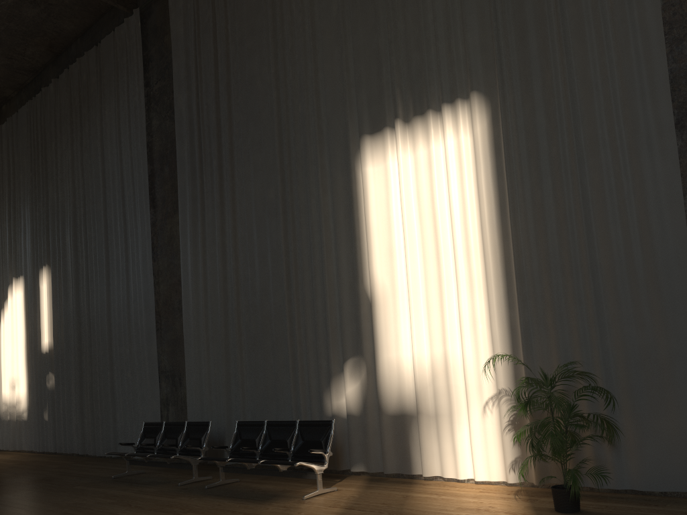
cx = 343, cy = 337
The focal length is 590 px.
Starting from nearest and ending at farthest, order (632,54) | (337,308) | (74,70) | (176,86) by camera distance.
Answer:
(632,54), (337,308), (176,86), (74,70)

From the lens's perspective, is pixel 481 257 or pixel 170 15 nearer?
pixel 481 257

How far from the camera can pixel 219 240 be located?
9.58m

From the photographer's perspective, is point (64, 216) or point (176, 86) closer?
point (176, 86)

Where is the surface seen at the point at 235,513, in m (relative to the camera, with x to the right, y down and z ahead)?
(-1.12, 1.82, 6.07)

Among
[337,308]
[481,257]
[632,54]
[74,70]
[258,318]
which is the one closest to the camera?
[632,54]

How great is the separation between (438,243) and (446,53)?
223 centimetres

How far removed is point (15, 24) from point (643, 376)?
46.1ft

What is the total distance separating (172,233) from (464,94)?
241 inches

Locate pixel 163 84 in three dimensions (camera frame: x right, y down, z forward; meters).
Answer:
(-3.38, -4.73, 11.05)

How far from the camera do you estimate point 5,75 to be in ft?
47.9

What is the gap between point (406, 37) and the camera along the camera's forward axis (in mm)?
7280

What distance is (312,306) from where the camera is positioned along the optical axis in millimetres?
8313

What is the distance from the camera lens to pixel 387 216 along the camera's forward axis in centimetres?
746

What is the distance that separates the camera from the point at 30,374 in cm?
1443

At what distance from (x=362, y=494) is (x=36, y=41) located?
1290 cm

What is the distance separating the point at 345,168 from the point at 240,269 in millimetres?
2472

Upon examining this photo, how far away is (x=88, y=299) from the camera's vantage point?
12.5 meters

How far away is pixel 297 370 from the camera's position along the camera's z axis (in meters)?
8.52

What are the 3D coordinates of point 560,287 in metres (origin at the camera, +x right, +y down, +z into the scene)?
(2.22, -0.51, 6.03)

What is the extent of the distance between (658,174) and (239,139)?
6.22m

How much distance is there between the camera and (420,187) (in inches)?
281

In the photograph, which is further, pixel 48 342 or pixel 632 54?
pixel 48 342
